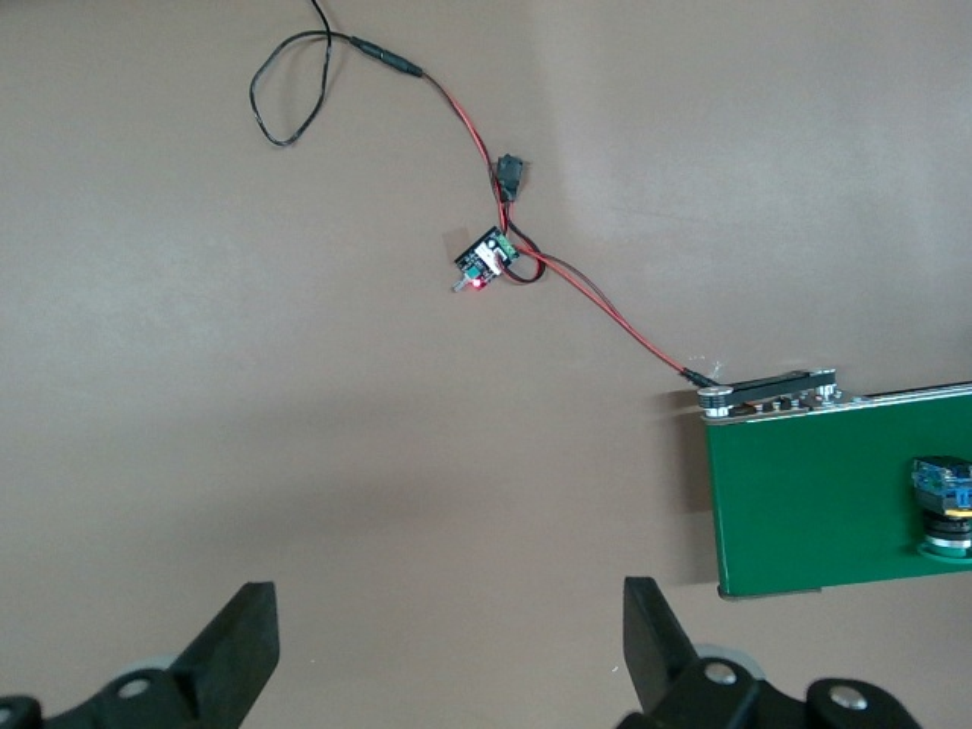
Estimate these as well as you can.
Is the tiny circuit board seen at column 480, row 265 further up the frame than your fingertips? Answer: Yes.
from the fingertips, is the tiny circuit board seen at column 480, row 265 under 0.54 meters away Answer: Yes.
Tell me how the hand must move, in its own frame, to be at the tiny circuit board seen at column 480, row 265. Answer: 0.001 meters right, 0.125 meters up and 0.374 meters forward.
